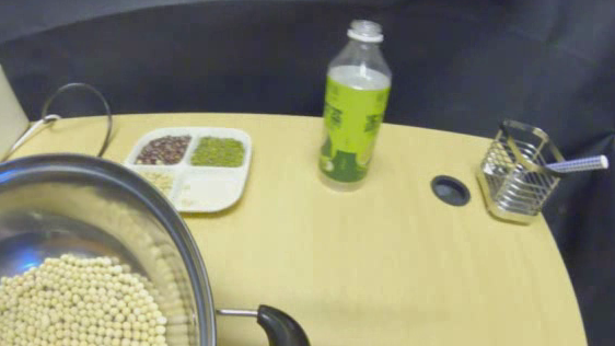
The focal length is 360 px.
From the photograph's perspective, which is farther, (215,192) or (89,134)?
(89,134)

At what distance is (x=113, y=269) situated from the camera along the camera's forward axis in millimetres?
201

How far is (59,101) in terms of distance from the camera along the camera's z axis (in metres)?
0.555

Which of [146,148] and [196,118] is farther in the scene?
[196,118]

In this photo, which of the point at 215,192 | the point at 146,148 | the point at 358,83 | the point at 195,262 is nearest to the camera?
the point at 195,262

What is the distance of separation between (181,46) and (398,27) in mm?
379

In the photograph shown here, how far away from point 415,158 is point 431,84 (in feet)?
0.761

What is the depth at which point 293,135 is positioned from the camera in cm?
51.6

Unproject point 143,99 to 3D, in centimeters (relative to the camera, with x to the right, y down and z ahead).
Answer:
(-30.6, -17.4, 61.7)

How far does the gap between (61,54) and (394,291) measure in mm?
701

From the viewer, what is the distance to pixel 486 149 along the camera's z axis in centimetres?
55.7

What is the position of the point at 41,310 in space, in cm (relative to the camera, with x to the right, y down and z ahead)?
(-18.0, 10.0, 17.0)

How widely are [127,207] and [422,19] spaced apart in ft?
1.922

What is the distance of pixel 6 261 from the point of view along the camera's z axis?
0.185 meters

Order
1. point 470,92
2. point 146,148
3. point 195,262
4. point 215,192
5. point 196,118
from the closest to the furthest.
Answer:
point 195,262, point 215,192, point 146,148, point 196,118, point 470,92

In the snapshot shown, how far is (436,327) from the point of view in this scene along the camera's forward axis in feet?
0.953

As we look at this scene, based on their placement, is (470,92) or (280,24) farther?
(470,92)

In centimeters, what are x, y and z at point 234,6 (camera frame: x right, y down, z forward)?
(-10.4, -32.4, 52.2)

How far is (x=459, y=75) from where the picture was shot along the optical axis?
619 mm

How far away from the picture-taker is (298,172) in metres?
0.451

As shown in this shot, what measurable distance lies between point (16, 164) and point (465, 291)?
1.385ft

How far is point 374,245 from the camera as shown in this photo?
36.7 centimetres

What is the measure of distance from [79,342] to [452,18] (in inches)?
27.95
